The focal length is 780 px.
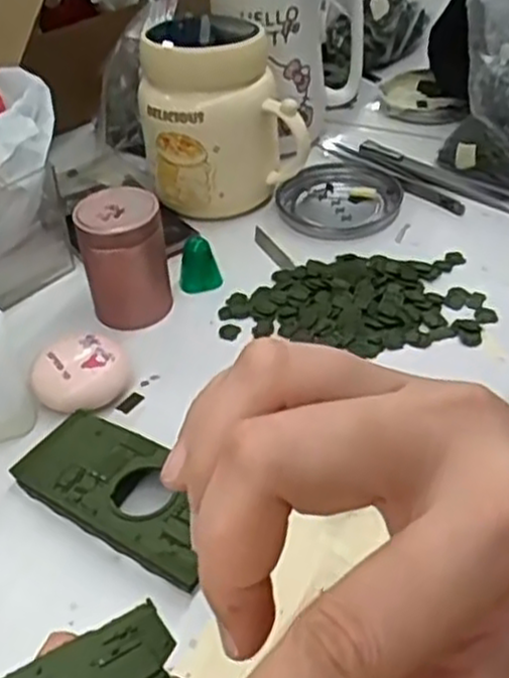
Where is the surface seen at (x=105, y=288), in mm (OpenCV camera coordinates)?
(-81, -27, 421)

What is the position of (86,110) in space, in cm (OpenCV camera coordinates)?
(-13.3, -18.0, 61.6)

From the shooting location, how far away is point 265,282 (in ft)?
1.50

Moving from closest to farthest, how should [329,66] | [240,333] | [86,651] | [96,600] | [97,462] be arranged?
[86,651] < [96,600] < [97,462] < [240,333] < [329,66]

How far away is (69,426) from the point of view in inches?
14.15

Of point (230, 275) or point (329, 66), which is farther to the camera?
point (329, 66)

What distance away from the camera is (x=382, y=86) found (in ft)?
2.08

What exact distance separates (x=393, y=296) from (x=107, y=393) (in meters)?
0.16

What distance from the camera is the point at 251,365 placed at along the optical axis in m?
0.16

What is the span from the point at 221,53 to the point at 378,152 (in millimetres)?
152

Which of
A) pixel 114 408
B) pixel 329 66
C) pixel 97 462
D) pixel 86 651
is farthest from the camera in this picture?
pixel 329 66

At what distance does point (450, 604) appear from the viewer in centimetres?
13.7

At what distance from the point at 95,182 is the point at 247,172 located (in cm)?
11.6

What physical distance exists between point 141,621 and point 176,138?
1.140 feet

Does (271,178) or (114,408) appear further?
(271,178)

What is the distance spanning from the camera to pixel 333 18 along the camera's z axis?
0.65 m

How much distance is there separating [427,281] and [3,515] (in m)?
0.26

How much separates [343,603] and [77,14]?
0.57 metres

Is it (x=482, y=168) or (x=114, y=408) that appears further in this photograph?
(x=482, y=168)

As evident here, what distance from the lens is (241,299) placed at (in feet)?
1.46

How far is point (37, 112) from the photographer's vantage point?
45.4cm

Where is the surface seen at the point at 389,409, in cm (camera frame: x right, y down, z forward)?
(2.7, 1.4, 15.5)

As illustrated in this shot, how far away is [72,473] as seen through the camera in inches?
13.10
